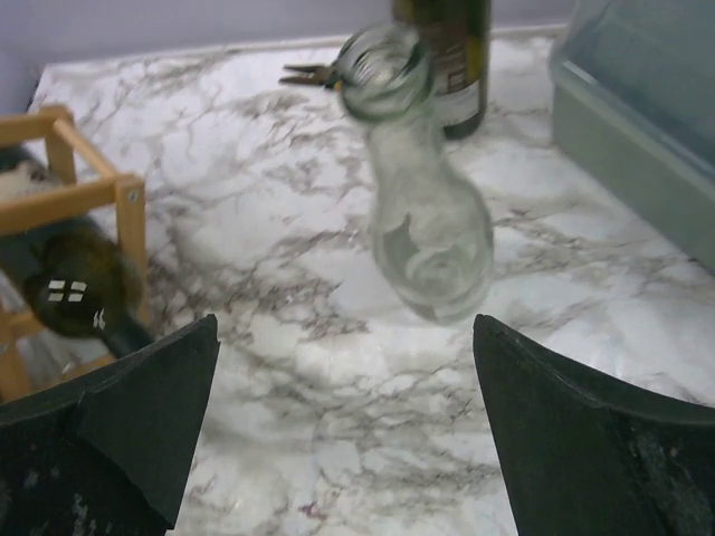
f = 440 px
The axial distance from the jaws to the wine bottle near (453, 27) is 0.245 m.
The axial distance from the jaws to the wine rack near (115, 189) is 0.173 m.
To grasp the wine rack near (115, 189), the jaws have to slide left.
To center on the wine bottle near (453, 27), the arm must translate right.
